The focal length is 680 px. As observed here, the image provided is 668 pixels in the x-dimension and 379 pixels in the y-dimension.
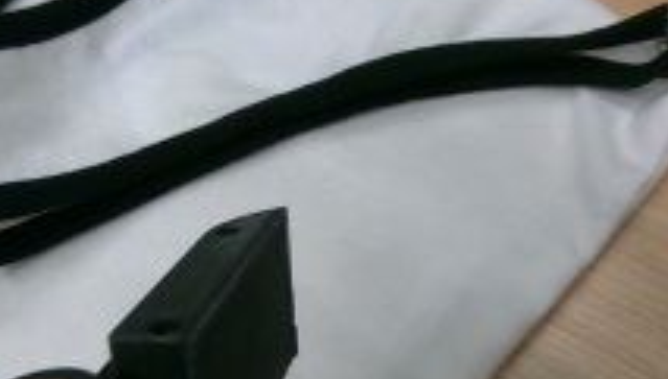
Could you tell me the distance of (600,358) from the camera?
125mm

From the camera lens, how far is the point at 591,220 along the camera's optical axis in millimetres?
139

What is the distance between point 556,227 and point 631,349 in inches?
1.17

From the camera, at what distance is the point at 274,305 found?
0.09 metres

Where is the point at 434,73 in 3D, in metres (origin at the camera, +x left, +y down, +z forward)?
(-0.025, -0.028, 0.164)

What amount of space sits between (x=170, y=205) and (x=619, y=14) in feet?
0.40

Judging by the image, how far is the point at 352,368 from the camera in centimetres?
13.3

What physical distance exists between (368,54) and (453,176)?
0.04 m

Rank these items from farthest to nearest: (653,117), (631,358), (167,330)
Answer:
(653,117) > (631,358) > (167,330)

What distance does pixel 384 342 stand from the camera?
0.13 metres

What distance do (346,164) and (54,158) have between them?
0.07 m

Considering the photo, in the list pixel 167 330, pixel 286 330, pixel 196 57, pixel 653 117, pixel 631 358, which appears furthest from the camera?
pixel 196 57

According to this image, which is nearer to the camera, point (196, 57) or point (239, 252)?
point (239, 252)

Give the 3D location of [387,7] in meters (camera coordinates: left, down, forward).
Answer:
(-0.015, -0.049, 0.186)

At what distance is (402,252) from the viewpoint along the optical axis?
0.475 ft

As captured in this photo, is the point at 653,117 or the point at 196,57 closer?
the point at 653,117

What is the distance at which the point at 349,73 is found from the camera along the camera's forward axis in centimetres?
17.0

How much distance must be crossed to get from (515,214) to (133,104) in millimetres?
102

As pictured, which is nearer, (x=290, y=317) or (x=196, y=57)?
(x=290, y=317)

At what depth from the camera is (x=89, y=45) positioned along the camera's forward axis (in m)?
0.20

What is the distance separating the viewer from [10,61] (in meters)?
0.20

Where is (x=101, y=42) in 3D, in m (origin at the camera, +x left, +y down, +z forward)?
(0.062, -0.040, 0.200)

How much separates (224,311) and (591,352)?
82mm
